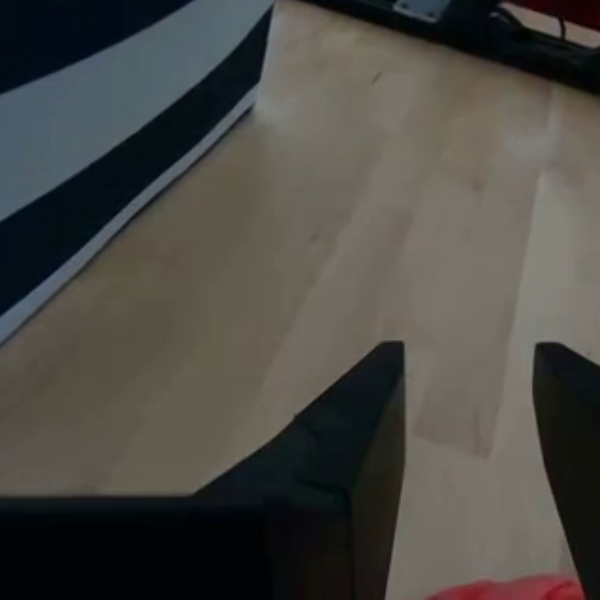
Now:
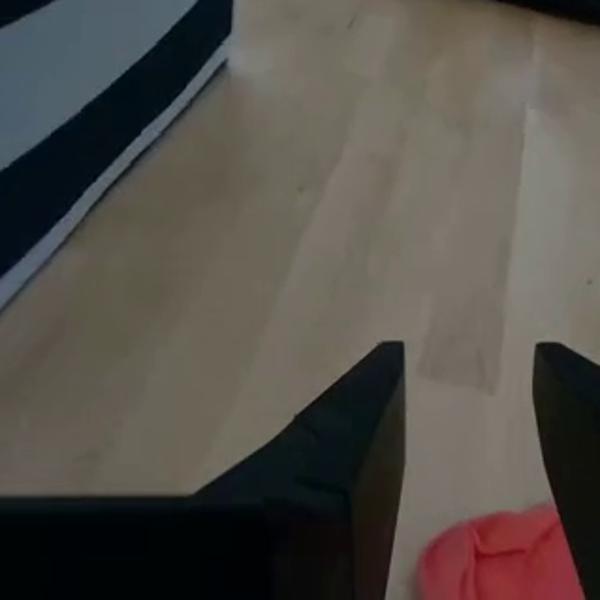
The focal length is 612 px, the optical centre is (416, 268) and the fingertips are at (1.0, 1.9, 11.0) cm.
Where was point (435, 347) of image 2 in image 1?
[435, 405]
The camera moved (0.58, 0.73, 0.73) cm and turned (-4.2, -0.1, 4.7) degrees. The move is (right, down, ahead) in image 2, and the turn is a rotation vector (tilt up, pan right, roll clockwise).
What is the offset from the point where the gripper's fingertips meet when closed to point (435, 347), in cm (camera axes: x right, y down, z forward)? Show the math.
Match in image 1: (435, 405)
Lens distortion: small
With the camera's turn undone = (435, 405) rotated by (4.2, 0.1, -4.7) degrees = (445, 357)
Parallax in x = 445 − 435 = 10 px
Pixels from centre = 445 − 416 = 29 px
Depth = (focal length × move right − pixels from centre × move ahead) / parallax = (612 × 0.58 − 29 × 0.73) / 10 = (354.96 − 21.17) / 10 = 333.79 / 10 = 33.4 cm
Right of the camera = (x − centre x) × depth / focal length = (435 − 416) × 33.4 / 612 = 1.0 cm
Down from the camera = (y − centre y) × depth / focal length = (347 − 268) × 33.4 / 612 = 4.3 cm
From the fingertips = (right, down, depth) − fingertips = (1.0, 4.3, 33.4) − (1.0, 1.9, 11.0) = (0.0, 2.4, 22.4) cm
Would the fingertips close on that exact spot? no
